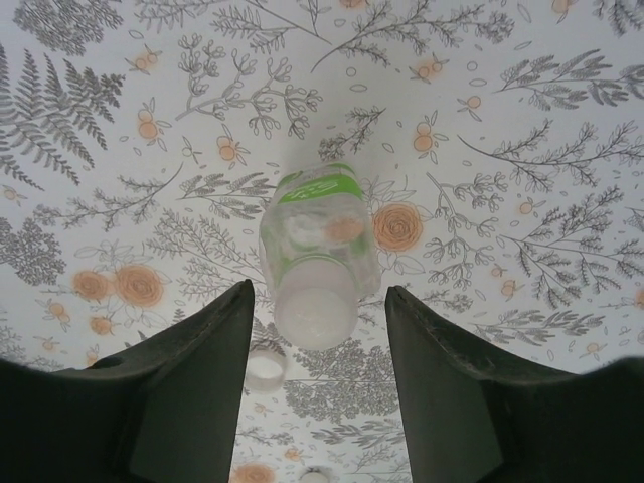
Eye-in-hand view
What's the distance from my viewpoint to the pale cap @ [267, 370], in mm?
356 mm.
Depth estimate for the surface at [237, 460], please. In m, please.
0.401 m.
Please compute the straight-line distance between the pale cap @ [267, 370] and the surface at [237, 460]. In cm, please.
12.2 cm.
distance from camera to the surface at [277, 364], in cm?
35.3 cm.
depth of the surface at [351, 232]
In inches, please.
7.2 in.
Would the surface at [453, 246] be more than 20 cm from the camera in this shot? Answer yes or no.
Yes.
